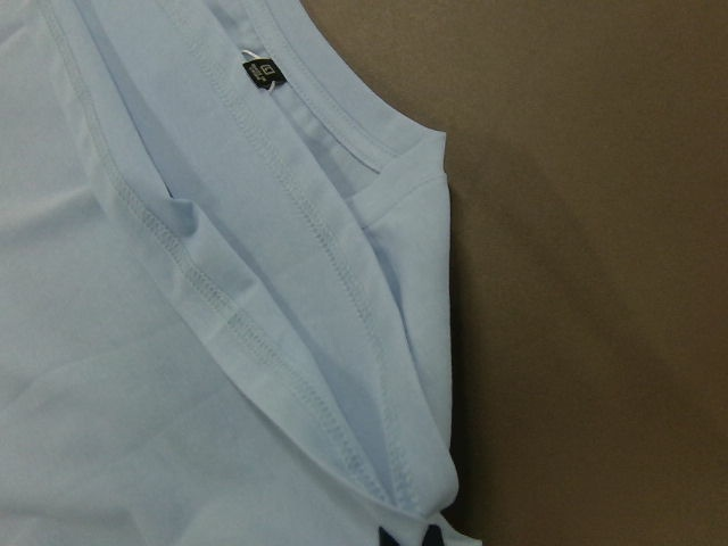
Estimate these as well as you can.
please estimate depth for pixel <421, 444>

17.8 centimetres

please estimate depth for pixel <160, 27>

25.5 centimetres

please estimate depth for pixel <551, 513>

19.6 centimetres

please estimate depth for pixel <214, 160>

24.4 centimetres

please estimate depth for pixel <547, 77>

21.8 centimetres

